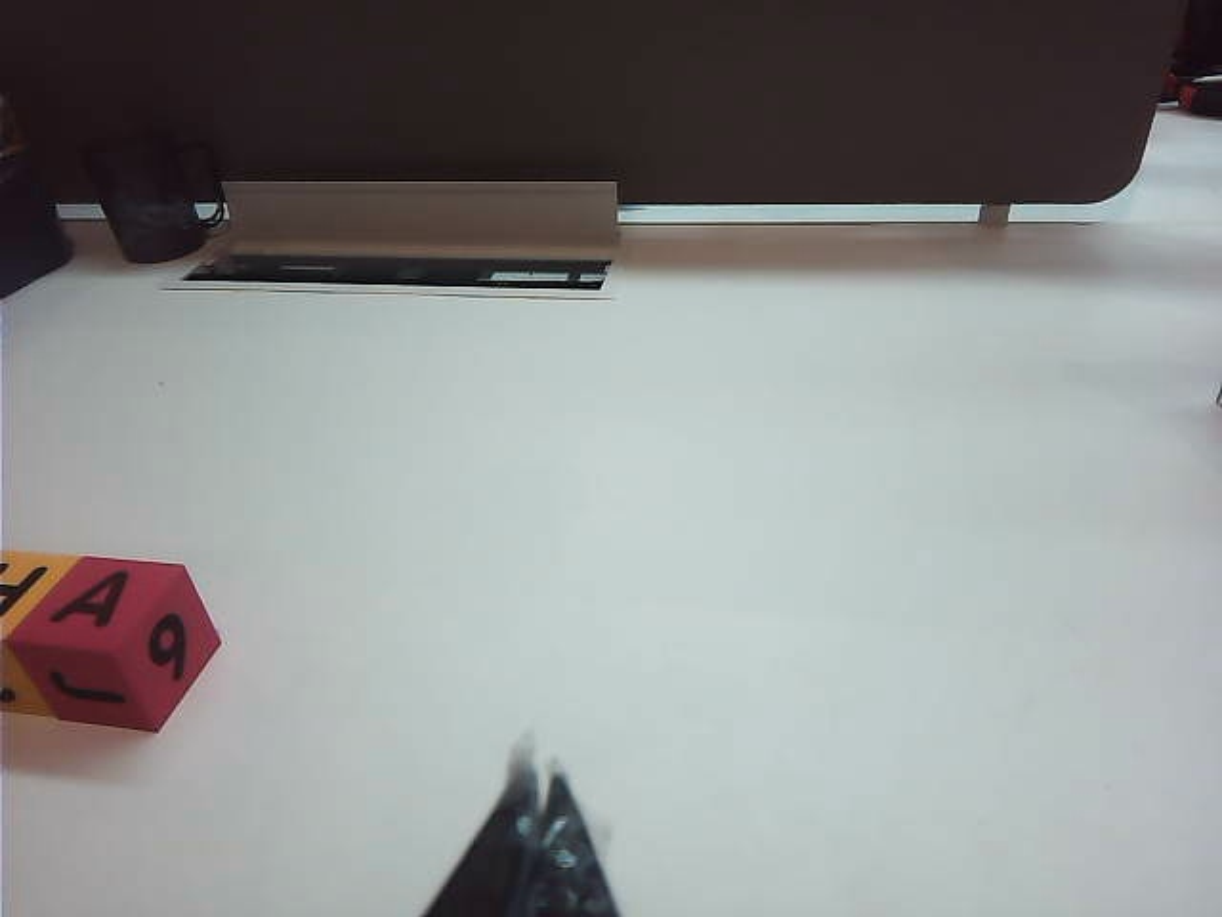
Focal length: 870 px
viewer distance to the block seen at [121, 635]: 0.346 m
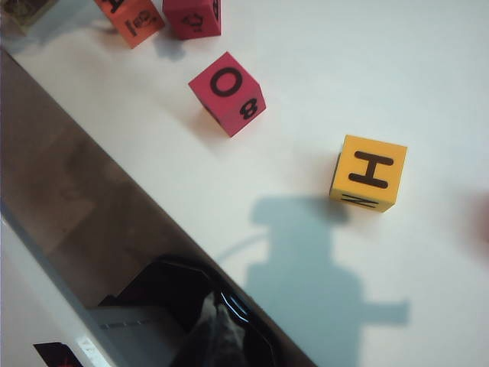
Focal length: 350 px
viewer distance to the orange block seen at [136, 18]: 0.373 m
